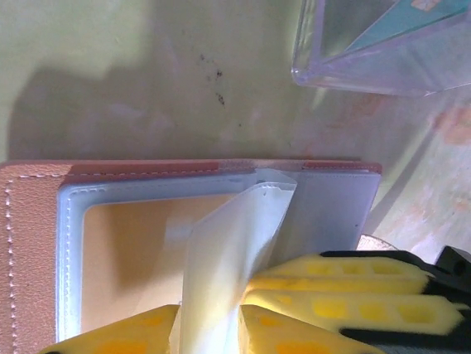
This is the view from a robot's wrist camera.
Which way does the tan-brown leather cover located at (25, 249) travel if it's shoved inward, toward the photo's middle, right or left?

Right

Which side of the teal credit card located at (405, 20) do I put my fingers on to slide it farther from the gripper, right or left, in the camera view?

Left

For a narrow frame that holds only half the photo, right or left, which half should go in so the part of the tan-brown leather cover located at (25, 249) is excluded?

Right

